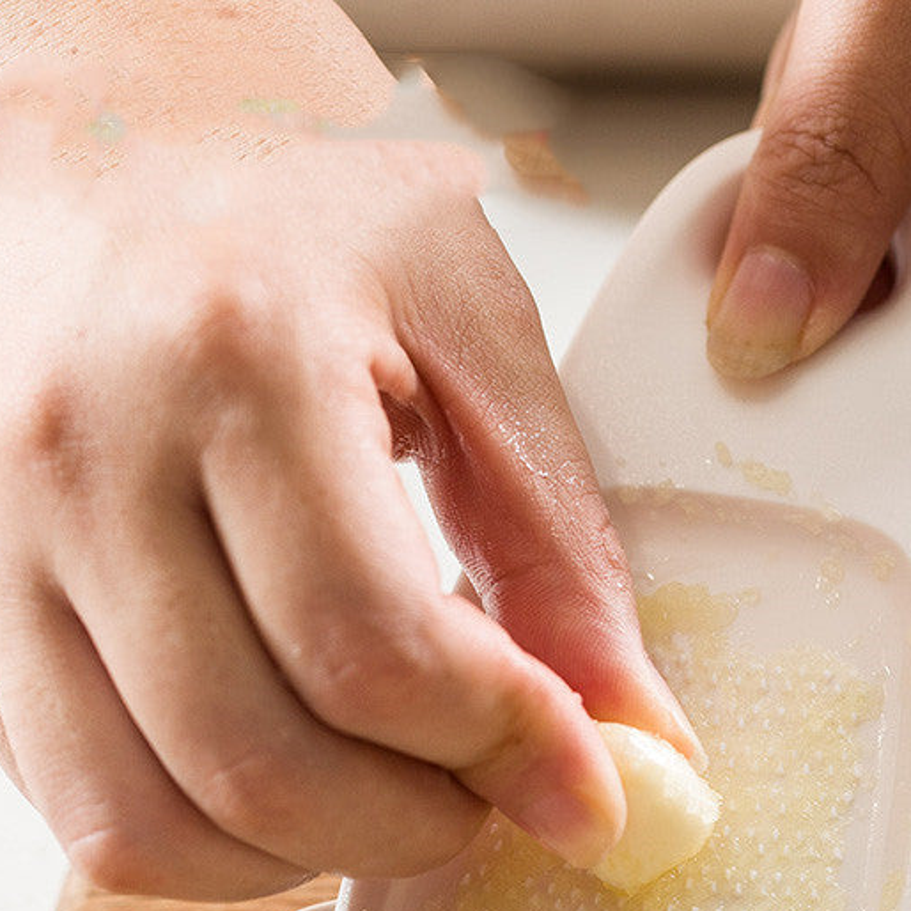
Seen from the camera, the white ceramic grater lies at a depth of 393 mm.
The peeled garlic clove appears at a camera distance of 361 mm.
